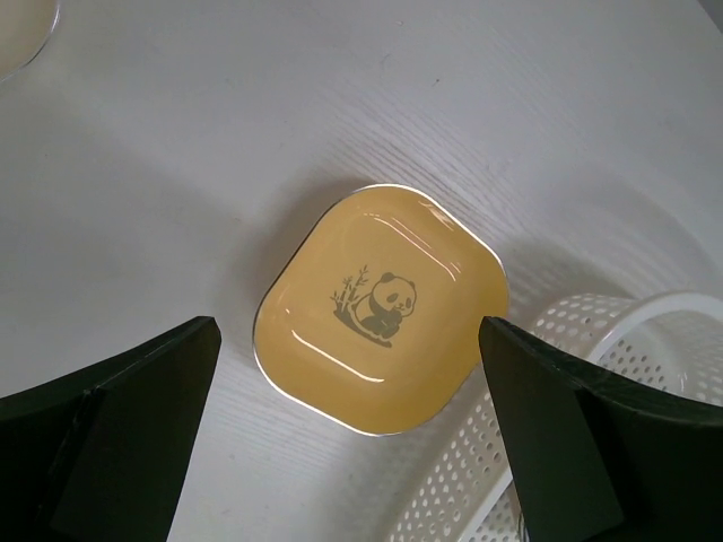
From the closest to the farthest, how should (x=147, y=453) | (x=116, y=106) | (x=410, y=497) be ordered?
(x=147, y=453)
(x=116, y=106)
(x=410, y=497)

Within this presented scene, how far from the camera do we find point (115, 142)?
23.6 cm

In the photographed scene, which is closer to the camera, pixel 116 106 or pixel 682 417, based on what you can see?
pixel 682 417

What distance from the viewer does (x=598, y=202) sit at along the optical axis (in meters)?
0.321

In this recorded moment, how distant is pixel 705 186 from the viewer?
34.2 centimetres

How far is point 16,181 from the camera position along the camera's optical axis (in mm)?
229

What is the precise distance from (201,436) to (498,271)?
0.221m

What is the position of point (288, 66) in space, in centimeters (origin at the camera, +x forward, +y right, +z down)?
(24.7, -4.3, -11.9)

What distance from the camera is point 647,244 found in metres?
0.342

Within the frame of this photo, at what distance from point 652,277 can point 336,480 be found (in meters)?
0.295

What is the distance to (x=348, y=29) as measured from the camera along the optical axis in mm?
250

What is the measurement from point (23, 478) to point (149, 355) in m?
0.042

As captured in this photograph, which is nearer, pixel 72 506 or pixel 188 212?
pixel 72 506

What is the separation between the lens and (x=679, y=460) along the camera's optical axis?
0.057 meters

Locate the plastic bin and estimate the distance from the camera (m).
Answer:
(599, 350), 0.244 m

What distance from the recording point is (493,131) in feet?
0.941

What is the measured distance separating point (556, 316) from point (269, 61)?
0.244 meters

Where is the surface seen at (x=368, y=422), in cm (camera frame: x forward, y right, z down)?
(28.7, 0.3, 9.5)

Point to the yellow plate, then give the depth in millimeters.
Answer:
(382, 307), 298 millimeters
